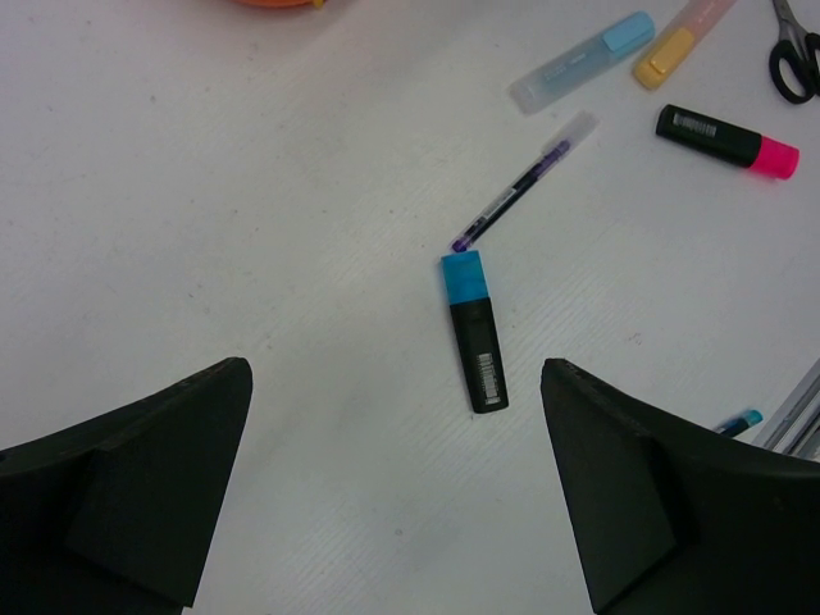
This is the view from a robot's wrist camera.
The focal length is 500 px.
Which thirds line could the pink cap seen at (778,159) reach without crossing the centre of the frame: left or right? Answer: right
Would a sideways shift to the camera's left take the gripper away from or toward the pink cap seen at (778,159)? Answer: away from
